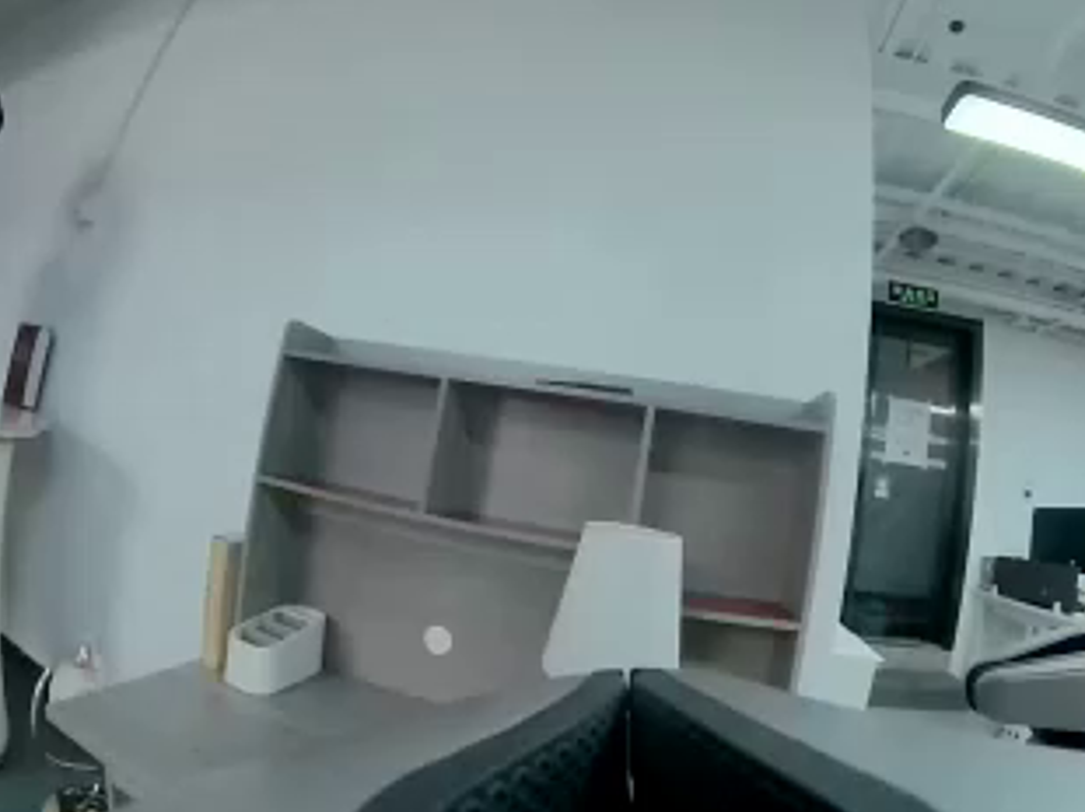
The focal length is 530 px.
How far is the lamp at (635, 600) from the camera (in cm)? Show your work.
Actual size ≈ 13.7 cm
Endpoints: (561, 600), (680, 600)
Apparent size = 680 − 561 = 119 px
Depth = focal length × actual size / apparent size = 530 × 13.7 / 119 = 61.0 cm
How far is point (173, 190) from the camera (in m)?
1.045
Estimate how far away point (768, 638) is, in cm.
82.6
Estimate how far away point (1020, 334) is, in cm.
383.4
